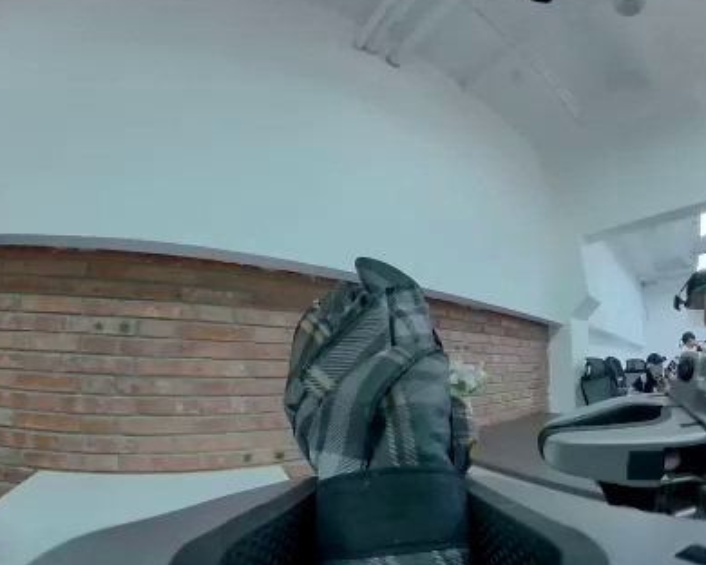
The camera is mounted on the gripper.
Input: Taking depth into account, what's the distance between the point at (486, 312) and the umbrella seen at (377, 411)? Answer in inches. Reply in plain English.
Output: The real-world distance between the point at (486, 312) and the umbrella seen at (377, 411) is approximately 69.1 inches.
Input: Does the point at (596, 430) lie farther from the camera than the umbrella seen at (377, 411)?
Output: yes
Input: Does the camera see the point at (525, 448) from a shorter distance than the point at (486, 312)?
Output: yes
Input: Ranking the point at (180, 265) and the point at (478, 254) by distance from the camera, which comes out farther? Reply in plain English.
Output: Between the point at (180, 265) and the point at (478, 254), the more distant from the lens is the point at (478, 254).
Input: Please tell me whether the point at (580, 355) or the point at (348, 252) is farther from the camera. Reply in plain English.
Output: In this photo, of the point at (580, 355) and the point at (348, 252), the more distant one is the point at (580, 355).
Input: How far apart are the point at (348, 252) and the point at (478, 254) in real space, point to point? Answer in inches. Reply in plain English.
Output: The point at (478, 254) lies at a distance from the point at (348, 252) of about 31.8 inches.
